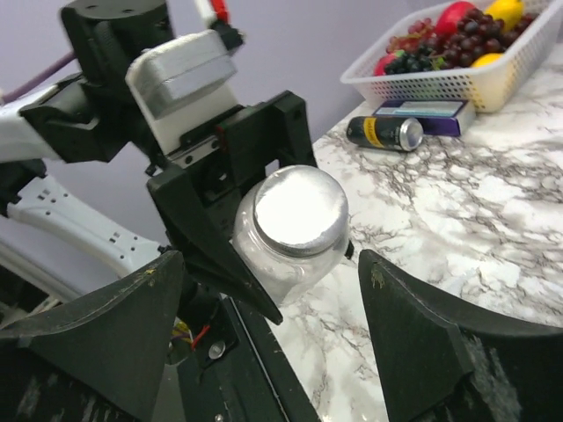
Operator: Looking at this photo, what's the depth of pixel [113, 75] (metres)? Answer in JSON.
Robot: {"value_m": 0.228}
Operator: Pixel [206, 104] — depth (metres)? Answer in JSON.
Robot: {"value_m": 0.207}
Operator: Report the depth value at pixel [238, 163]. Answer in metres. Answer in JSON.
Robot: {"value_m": 0.235}
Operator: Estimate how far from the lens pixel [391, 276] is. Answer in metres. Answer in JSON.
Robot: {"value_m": 0.107}
